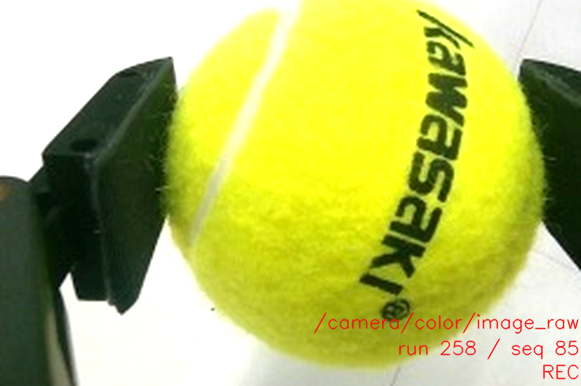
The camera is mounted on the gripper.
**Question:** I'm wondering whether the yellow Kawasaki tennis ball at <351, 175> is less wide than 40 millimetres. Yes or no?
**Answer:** No.

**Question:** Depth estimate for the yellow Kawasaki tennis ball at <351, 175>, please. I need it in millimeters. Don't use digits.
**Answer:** Seventy-five millimetres.

